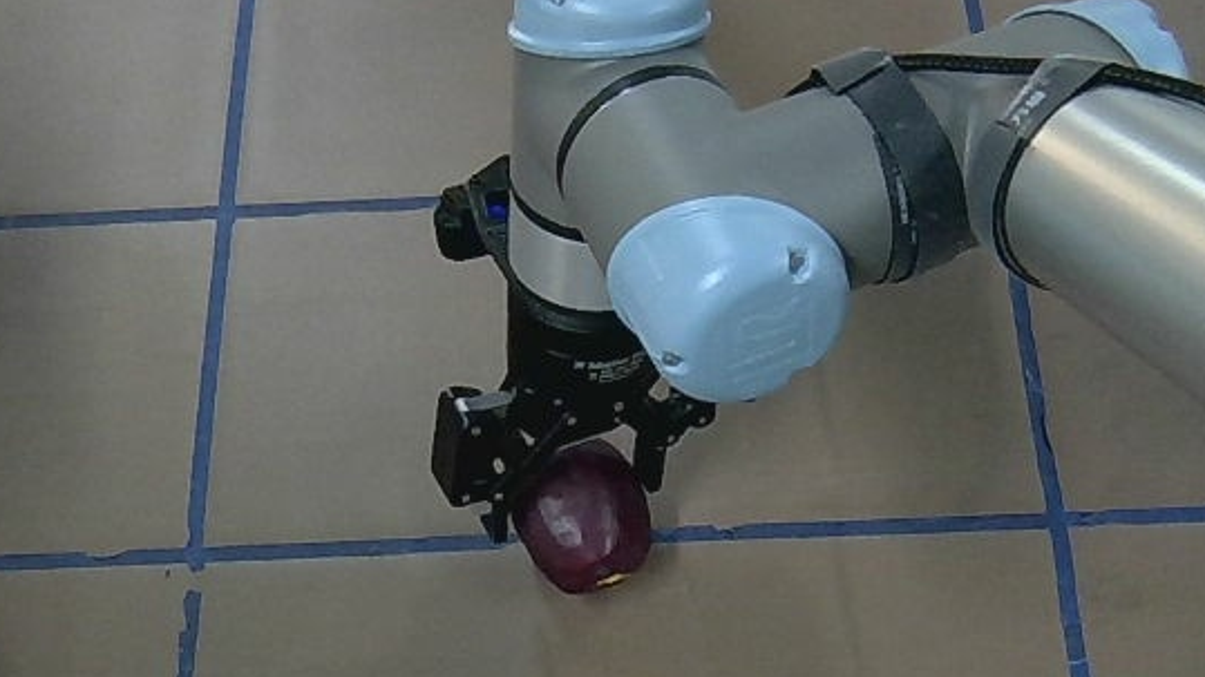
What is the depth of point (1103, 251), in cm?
48.3
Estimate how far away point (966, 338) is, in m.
0.93
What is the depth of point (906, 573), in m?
0.86
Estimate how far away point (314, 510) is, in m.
0.90
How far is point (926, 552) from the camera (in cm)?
87.0
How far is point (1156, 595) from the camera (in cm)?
85.6
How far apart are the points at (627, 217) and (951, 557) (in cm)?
38.5
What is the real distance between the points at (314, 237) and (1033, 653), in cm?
50.5
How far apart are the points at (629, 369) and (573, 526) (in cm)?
12.4
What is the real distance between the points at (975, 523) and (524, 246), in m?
0.33
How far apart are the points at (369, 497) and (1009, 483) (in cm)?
36.5
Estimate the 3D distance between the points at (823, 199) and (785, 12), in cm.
54.6
